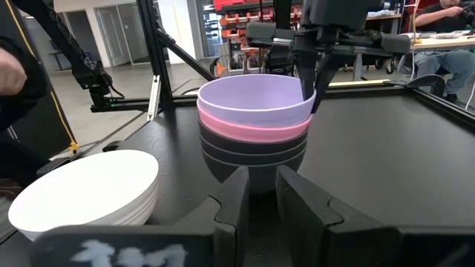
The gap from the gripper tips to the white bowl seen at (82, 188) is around 29.2 cm.
